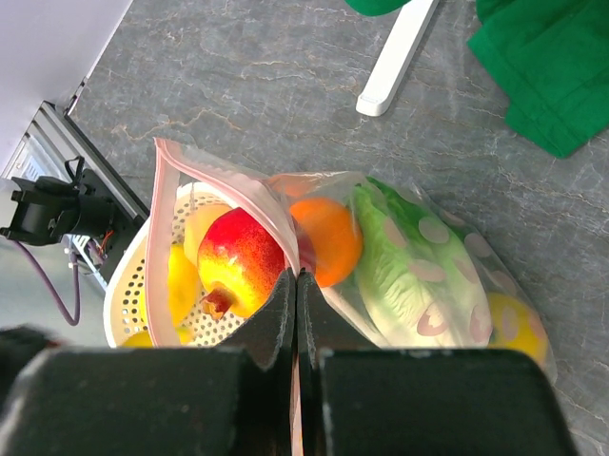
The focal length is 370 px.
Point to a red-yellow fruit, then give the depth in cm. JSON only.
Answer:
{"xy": [238, 261], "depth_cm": 20.8}

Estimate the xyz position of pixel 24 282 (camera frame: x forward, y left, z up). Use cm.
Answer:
(67.7, 51.2, -9.9)

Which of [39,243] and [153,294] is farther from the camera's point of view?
[39,243]

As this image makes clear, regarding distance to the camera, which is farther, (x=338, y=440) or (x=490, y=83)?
(x=490, y=83)

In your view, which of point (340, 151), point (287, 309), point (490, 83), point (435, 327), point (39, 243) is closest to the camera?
point (287, 309)

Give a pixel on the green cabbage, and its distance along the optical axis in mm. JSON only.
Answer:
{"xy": [400, 261], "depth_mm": 267}

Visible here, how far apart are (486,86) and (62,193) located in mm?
530

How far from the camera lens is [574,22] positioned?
0.322 metres

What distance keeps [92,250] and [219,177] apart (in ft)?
1.785

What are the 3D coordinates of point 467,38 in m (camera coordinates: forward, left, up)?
(0.394, -0.176, 0.204)

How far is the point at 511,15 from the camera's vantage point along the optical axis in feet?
1.153

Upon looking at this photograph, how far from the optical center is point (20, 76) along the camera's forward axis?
2.175 feet

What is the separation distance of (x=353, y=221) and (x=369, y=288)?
0.176 ft

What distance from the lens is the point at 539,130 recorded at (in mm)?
346

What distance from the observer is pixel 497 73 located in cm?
36.7

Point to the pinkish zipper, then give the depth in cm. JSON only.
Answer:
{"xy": [156, 243], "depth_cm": 22.0}

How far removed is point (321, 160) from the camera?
45.1 cm

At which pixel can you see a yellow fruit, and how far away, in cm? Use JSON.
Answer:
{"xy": [515, 323], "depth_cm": 28.8}

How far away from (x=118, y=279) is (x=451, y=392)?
0.481 metres

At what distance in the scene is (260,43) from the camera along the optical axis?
50.9 cm

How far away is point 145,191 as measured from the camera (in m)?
0.572
